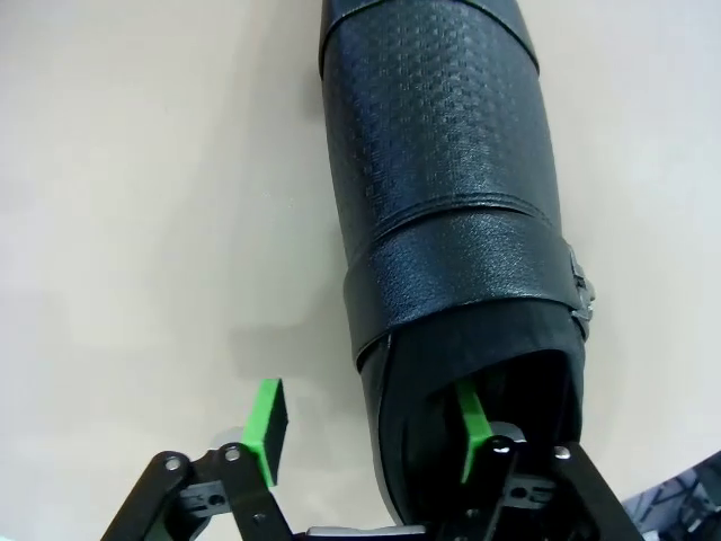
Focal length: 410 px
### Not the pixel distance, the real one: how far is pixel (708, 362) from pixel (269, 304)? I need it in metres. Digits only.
0.310

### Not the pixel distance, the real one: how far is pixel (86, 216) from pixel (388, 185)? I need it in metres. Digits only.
0.146

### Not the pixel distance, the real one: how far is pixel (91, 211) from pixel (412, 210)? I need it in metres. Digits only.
0.151

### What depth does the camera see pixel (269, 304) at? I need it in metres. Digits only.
0.181

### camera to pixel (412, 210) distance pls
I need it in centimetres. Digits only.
10.0

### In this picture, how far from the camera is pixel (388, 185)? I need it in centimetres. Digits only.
10.6

